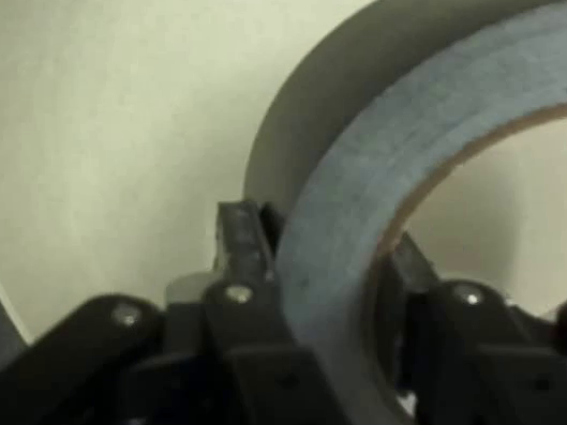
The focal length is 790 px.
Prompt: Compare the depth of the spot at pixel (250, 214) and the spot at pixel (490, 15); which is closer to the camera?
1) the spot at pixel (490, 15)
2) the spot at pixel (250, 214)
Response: 1) the spot at pixel (490, 15)

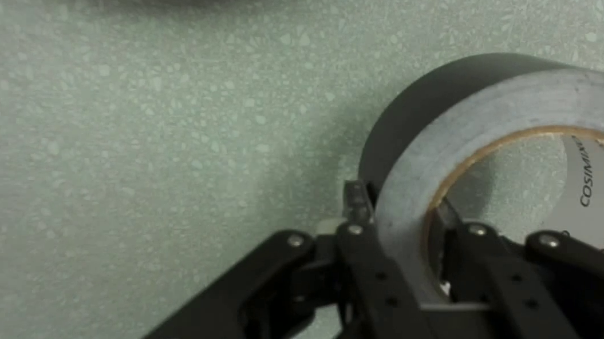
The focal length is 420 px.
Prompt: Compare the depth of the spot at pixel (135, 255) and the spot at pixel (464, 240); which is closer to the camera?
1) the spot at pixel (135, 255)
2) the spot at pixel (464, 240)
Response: 2) the spot at pixel (464, 240)

